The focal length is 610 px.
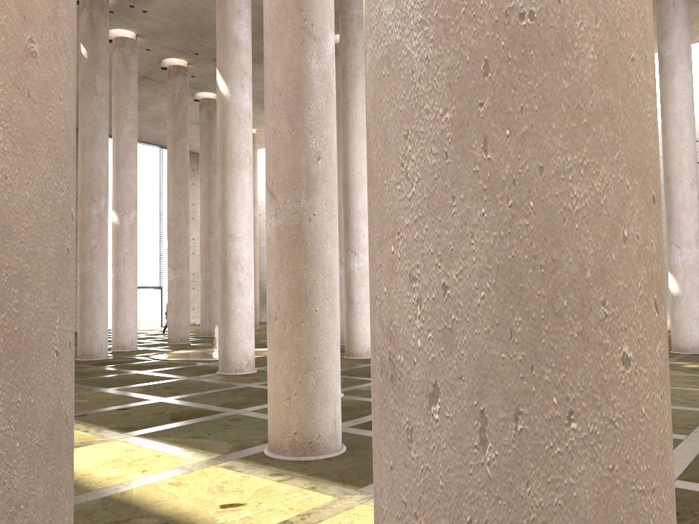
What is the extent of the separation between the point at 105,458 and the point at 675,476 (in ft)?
18.2

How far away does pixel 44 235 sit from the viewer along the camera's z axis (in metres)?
2.14

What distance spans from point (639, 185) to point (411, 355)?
0.67 metres

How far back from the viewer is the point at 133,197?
781 inches

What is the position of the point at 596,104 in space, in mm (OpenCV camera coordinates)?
(561, -358, 1376)

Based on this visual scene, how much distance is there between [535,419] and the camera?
4.35ft

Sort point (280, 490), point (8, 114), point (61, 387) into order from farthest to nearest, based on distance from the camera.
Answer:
point (280, 490)
point (61, 387)
point (8, 114)

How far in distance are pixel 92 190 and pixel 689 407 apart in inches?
599

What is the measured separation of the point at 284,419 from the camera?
20.5 ft

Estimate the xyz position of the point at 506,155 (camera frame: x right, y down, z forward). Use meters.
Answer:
(0.35, -0.24, 1.37)

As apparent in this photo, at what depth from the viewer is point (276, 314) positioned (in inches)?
250

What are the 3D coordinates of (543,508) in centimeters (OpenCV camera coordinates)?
(42, 54, 131)

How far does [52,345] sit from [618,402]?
1847 millimetres

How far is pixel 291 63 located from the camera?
6.41m

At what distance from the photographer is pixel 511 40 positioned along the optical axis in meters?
1.38

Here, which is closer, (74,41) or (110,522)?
(74,41)

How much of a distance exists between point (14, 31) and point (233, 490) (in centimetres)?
422

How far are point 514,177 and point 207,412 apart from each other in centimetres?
819

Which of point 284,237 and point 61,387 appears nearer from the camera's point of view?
point 61,387

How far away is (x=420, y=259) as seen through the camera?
1461mm

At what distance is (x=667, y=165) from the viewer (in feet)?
52.5

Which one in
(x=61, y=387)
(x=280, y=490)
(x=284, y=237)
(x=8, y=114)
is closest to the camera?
(x=8, y=114)

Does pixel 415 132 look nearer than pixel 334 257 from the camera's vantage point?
Yes
